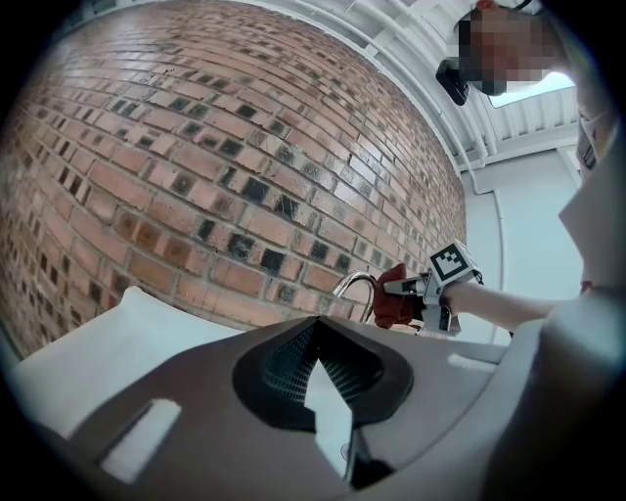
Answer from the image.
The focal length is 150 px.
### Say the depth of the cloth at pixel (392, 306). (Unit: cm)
29.5 centimeters

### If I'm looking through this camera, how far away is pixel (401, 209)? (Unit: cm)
52.0 centimeters

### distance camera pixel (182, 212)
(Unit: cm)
22.9 centimeters

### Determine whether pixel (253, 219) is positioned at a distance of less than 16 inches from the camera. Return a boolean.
true

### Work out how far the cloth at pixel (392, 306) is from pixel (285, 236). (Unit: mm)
289 millimeters

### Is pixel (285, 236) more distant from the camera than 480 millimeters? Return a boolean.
false

